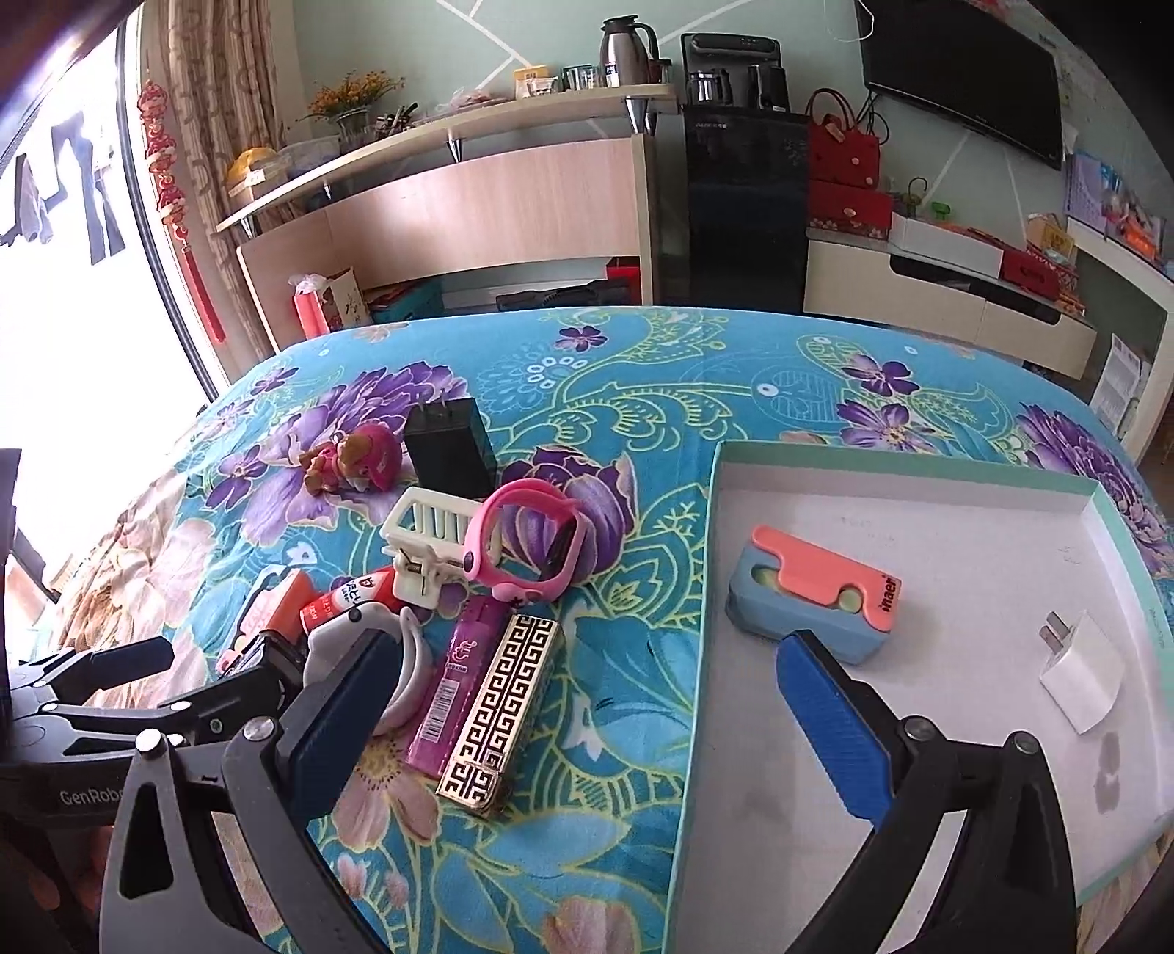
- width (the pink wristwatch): 0.049 meters
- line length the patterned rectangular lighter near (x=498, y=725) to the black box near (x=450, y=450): 0.140 meters
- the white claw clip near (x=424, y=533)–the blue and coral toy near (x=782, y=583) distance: 0.152 meters
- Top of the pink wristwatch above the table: 0.030 meters
